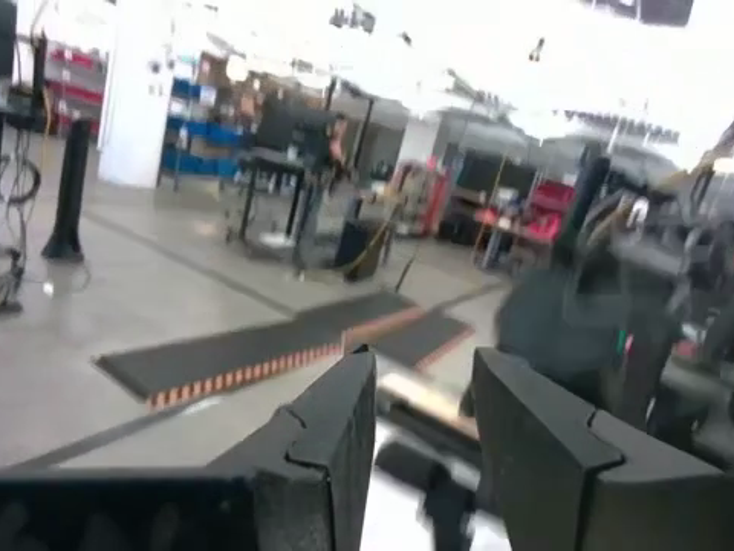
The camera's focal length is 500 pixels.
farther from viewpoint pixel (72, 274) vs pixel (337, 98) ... pixel (337, 98)
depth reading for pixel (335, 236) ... 4.90 meters
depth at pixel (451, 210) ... 5.79 meters
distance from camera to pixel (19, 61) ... 2.88 meters
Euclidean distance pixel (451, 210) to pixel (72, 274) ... 3.96 meters
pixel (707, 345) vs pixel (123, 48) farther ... pixel (123, 48)
